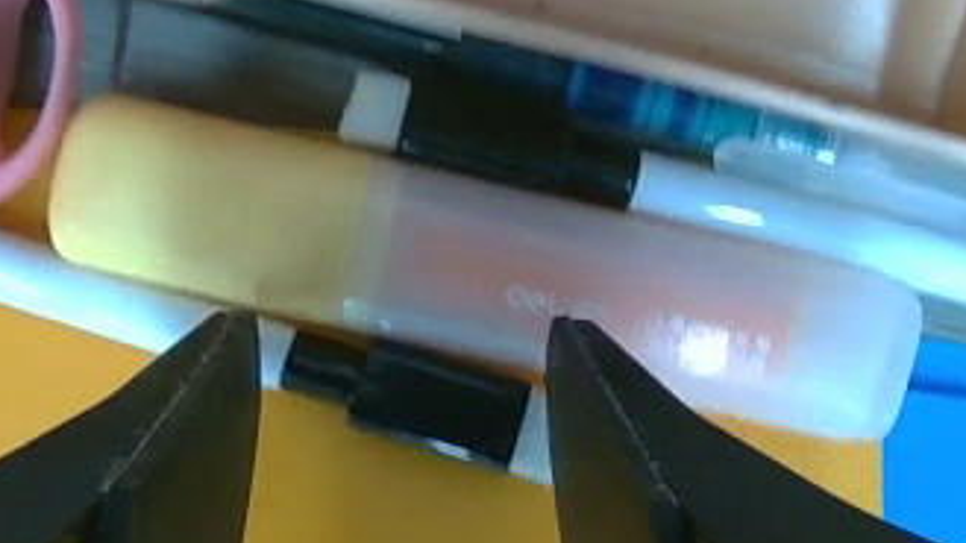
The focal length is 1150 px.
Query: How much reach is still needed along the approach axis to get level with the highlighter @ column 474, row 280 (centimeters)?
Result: 0.6 cm
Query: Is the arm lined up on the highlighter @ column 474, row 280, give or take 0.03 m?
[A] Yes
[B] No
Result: [A]
